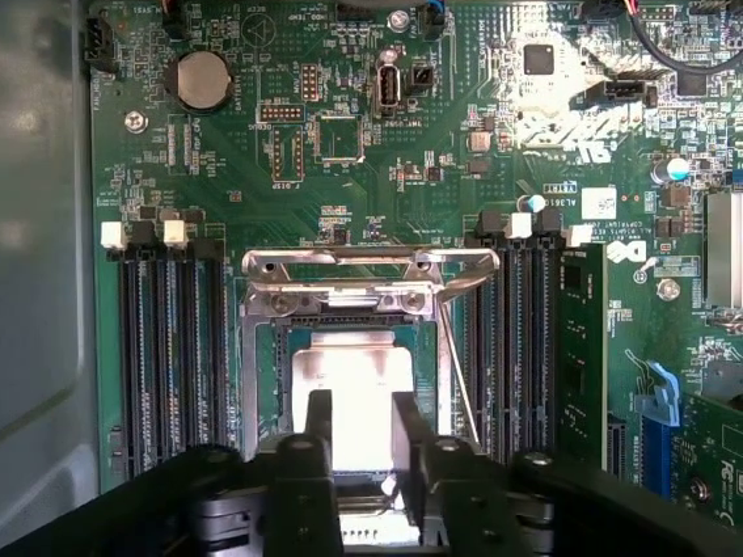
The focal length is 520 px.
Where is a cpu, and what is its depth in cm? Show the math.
Location: (358, 367)
Edges: (352, 332), (352, 471)
Apparent span = 471 - 332 = 139 px
Real span ≈ 4.9 cm
Distance = focal length · real span / apparent span = 520 · 4.9 / 139 = 18.3 cm
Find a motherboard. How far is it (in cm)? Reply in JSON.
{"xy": [337, 125], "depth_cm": 18.7}
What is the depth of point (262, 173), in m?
0.187
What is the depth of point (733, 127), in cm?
19.2
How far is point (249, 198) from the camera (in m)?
0.187
